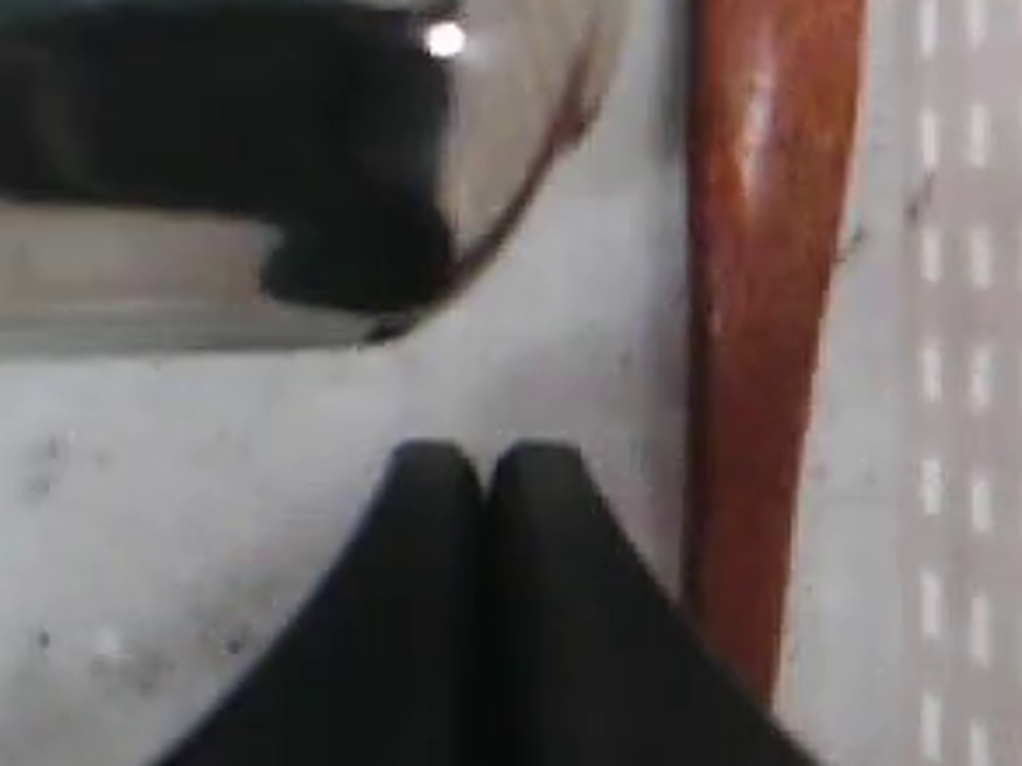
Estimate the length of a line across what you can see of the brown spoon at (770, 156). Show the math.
Actual size ≈ 1.2 cm
Edge pixels: (694, 156), (848, 158)
Size in pixels = √((848 - 694)² + (158 - 156)²) = 154 px
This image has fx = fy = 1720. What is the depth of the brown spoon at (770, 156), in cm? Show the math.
Distance = focal length × actual size / size in pixels = 1720 × 1.2 / 154 = 13.4 cm
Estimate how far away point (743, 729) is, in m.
0.08
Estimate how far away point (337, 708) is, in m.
0.08
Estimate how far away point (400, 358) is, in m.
0.14
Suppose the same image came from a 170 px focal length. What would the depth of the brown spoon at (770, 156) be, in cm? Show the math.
Distance = focal length × actual size / size in pixels = 170 × 1.2 / 154 = 1.3 cm
